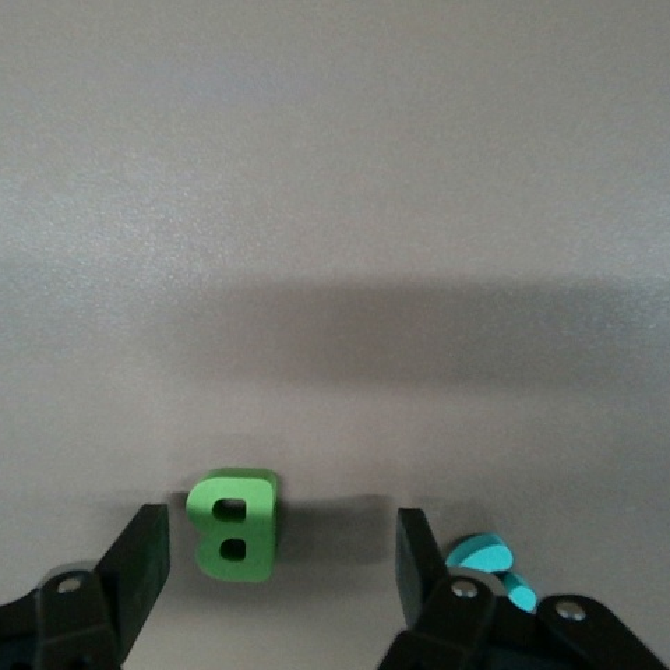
Prompt: Q: Based on the wrist camera image, which vertical direction must the end effector shift to point directly at the green letter?
Response: Up.

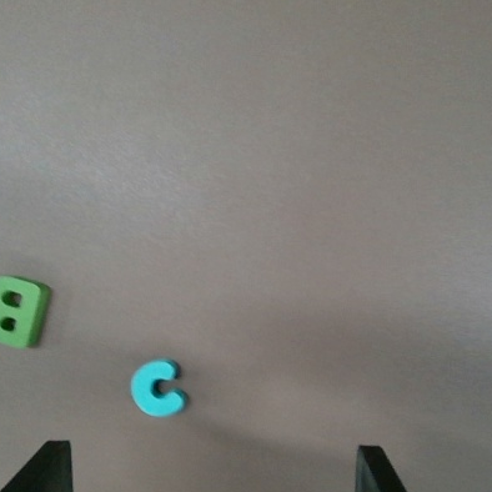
Prompt: Q: Based on the wrist camera image, which vertical direction must the end effector shift to point directly at the green letter at pixel (18, 301)?
Response: Up.

